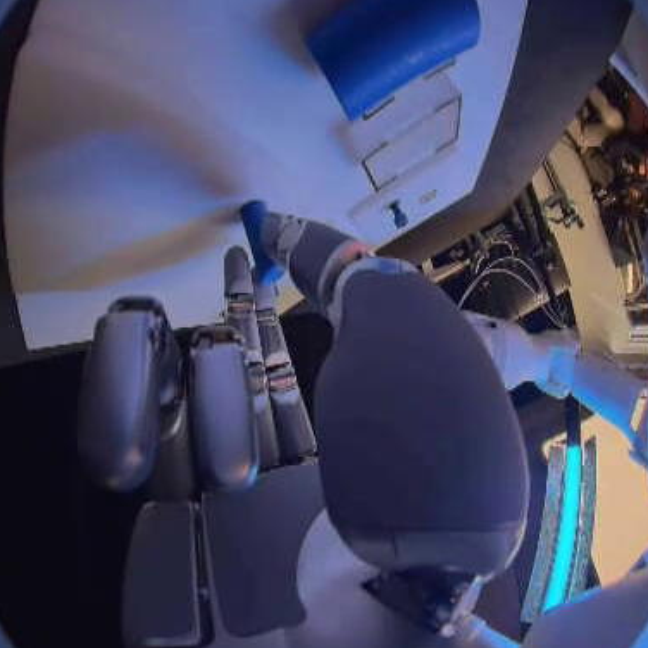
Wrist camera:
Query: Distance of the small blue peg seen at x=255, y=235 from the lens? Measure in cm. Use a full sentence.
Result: Measured from the camera, the small blue peg seen at x=255, y=235 is 12.3 centimetres away.
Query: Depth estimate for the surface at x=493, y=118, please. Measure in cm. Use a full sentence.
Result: Relative to the camera, the surface at x=493, y=118 sits at a depth of 14.4 centimetres.
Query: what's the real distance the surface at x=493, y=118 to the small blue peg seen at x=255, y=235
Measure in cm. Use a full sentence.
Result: The segment joining the surface at x=493, y=118 and the small blue peg seen at x=255, y=235 has a length of 22.0 centimetres.
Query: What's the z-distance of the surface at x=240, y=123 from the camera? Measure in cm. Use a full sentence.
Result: The range from the camera to the surface at x=240, y=123 is 8.6 centimetres.
